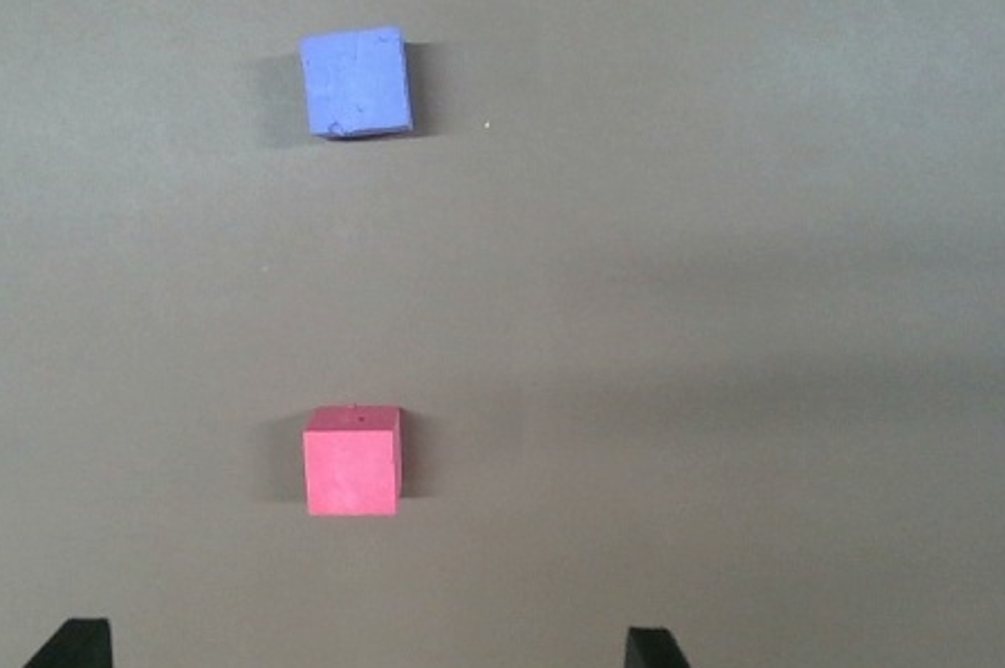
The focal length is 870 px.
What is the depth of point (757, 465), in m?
0.630
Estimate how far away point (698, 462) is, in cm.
63.1
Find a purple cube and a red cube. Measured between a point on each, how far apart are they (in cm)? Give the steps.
Purple cube: pixel (355, 84), depth ≈ 52.8 cm
Red cube: pixel (353, 460), depth ≈ 57.8 cm
Gap across the image ≈ 23.6 cm
Depth gap = 57.8 − 52.8 = 5.0 cm
Distance = √(gap across the image² + depth gap²) = √(23.6² + 5.0²) = 24.1 cm
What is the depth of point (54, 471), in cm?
64.9
